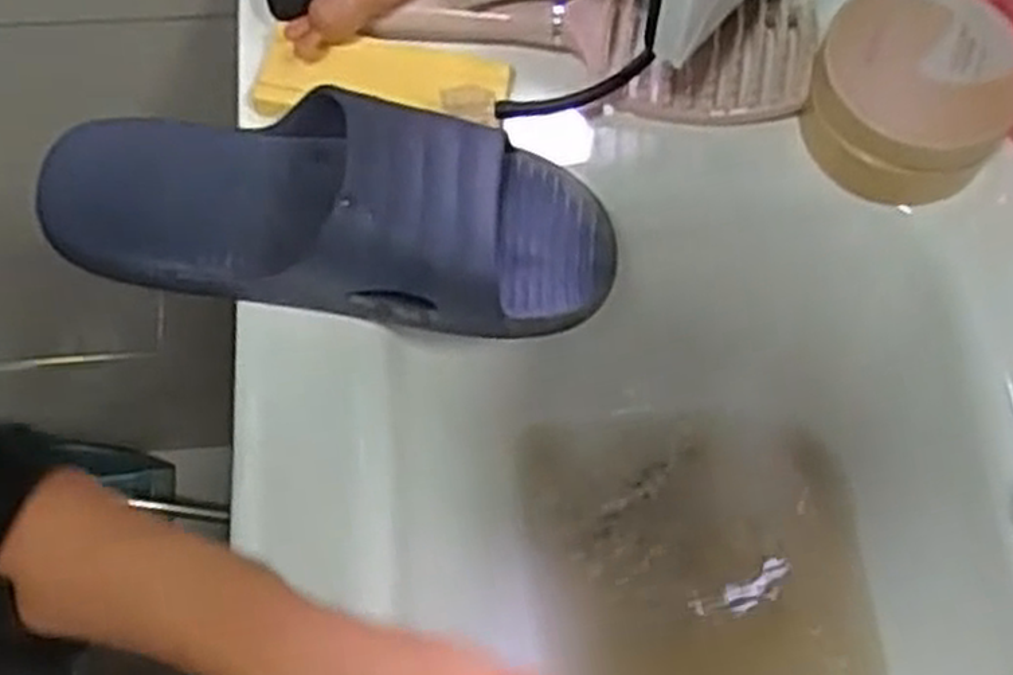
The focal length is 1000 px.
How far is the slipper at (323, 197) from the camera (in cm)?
48.6
